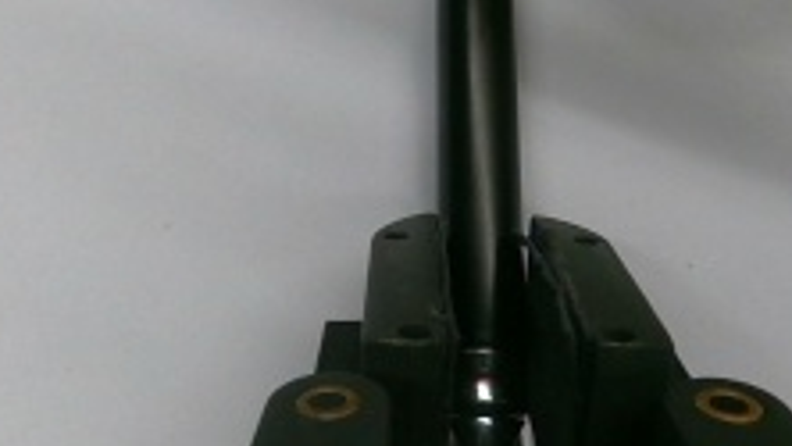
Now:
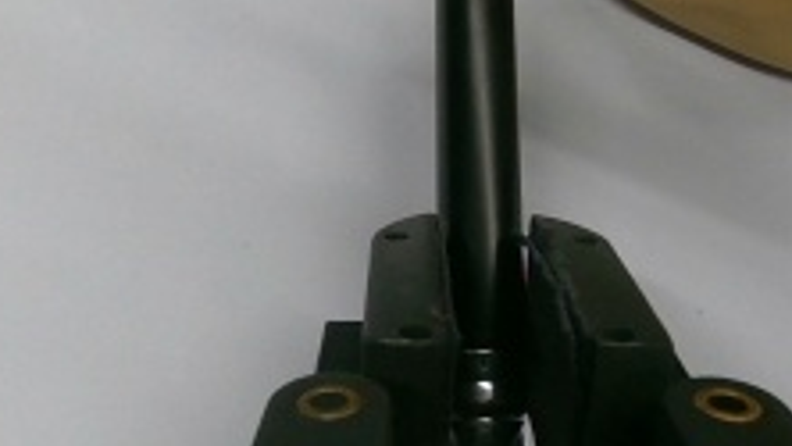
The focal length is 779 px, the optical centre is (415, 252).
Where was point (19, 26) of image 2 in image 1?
out of view
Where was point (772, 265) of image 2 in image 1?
[769, 206]
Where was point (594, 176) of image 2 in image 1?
[564, 117]
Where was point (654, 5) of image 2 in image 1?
out of view
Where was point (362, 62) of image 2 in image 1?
out of view
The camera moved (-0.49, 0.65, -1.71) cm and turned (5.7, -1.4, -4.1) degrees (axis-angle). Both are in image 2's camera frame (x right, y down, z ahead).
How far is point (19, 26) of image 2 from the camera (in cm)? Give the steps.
Match in image 1: out of view, so can't triangulate
Depth ≈ 14.9 cm
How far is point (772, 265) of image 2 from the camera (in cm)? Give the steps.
Match in image 1: (769, 206)
Lens distortion: small
With the camera's turn undone = (769, 206) rotated by (-5.7, 1.4, 4.1) degrees = (792, 310)
Disparity in y = 310 - 265 = 45 px
Pixels from centre = 310 - 252 = 58 px
Depth = (focal length · move down - pixels from centre · move ahead) / disparity = (779 · 0.65 - 58 · (-1.71)) / 45 = (506.35 - (-99.18)) / 45 = 605.53 / 45 = 13.5 cm
